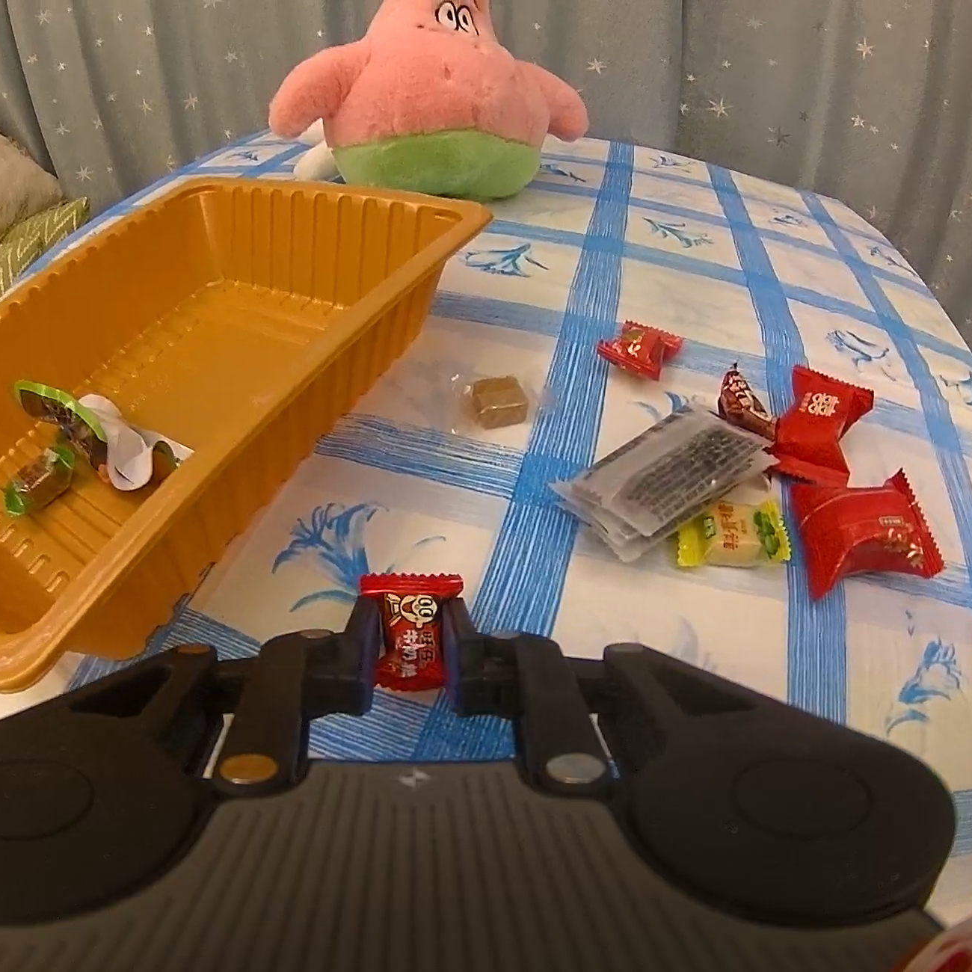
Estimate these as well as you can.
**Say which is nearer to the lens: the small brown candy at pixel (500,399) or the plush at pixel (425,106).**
The small brown candy.

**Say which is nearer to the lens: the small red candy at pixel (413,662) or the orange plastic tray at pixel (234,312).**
The small red candy.

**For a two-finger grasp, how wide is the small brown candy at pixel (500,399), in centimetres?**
About 2.4 cm.

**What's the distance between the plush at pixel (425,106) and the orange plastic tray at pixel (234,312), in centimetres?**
About 18.2 cm.

